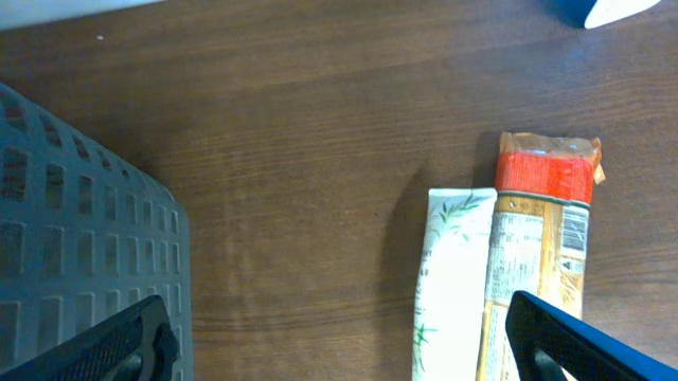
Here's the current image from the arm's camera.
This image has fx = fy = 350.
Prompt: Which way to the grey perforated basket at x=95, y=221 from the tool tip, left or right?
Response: left

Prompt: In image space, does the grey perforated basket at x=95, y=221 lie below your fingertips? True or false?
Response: False.

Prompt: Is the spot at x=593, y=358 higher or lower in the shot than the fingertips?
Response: Lower.

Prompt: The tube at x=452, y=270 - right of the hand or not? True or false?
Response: True.

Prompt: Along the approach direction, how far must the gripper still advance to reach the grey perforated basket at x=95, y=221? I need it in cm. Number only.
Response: 11.5

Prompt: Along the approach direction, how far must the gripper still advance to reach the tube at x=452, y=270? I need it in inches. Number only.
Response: 6.6

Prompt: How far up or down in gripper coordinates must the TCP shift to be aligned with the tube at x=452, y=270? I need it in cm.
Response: down: 12.0

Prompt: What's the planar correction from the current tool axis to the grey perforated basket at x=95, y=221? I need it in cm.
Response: left: 15.5 / down: 4.1

